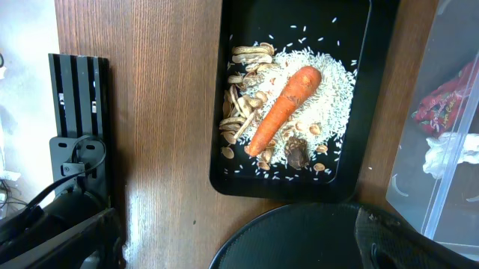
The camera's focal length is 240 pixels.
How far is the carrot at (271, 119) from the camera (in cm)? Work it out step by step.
Actual size: about 13.0 cm
Opposite edges: (246, 148), (316, 69)
Apparent size = sqrt((316 - 246)^2 + (148 - 69)^2) = 106 px
Distance = focal length * actual size / apparent size = 240 * 13.0 / 106 = 29.4 cm
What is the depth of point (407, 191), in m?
0.351
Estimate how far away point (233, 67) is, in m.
0.313
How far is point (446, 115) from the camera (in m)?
0.319
